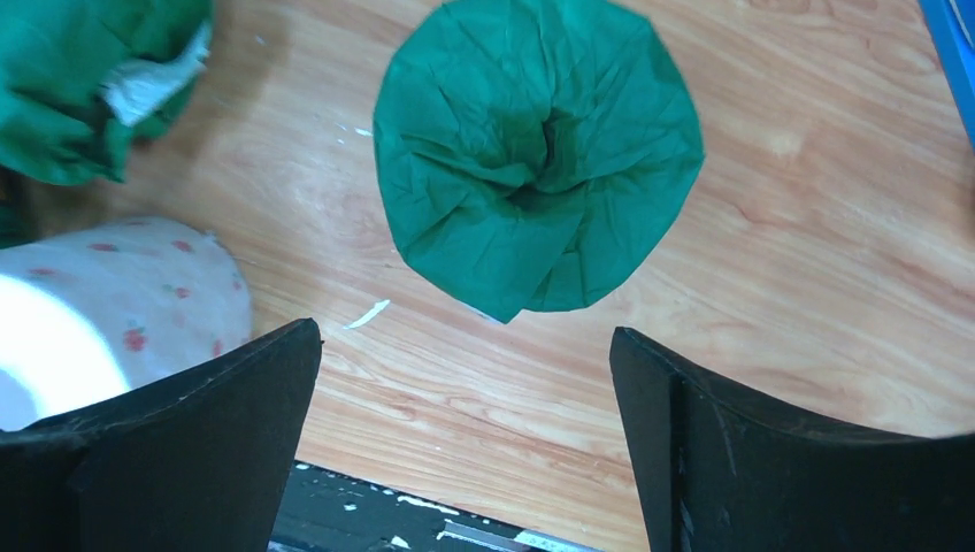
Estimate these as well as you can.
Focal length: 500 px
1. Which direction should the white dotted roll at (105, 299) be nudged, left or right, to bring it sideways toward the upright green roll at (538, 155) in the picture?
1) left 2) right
2
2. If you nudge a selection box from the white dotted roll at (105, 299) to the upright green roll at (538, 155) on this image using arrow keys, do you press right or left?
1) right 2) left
1
